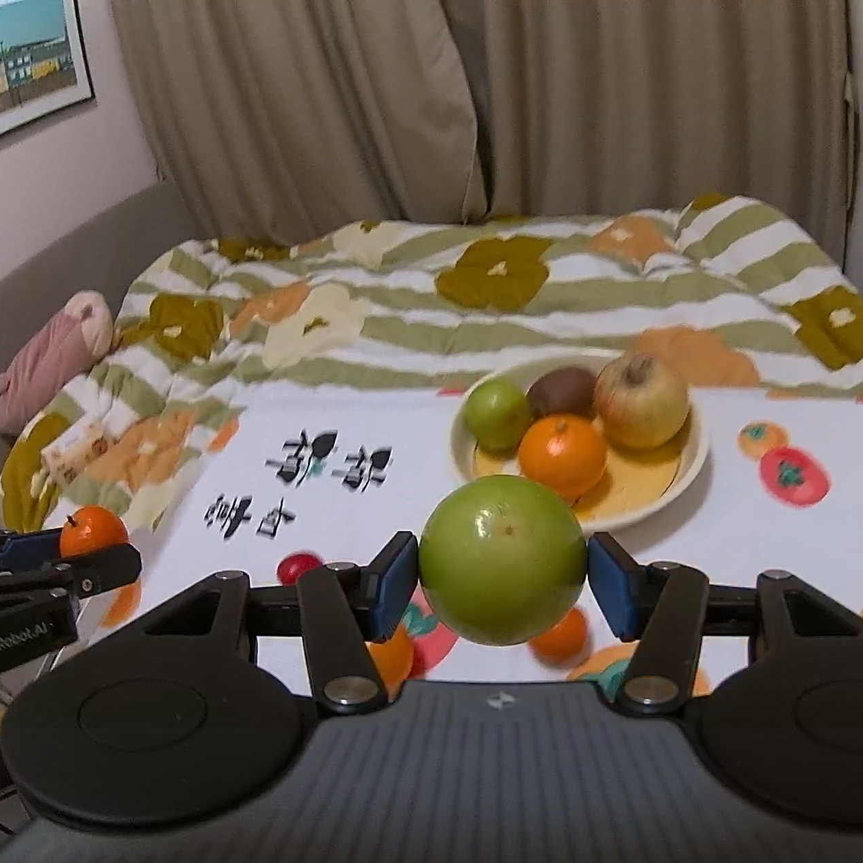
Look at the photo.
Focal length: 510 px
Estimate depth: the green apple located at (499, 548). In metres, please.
0.121
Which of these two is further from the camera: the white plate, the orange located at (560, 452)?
white plate
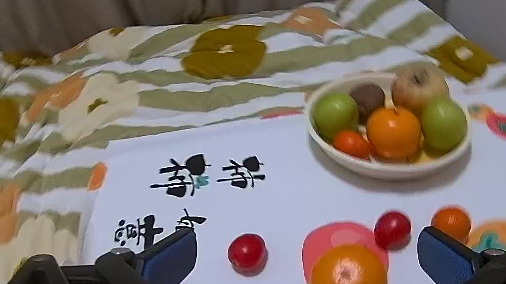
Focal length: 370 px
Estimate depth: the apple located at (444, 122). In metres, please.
0.367
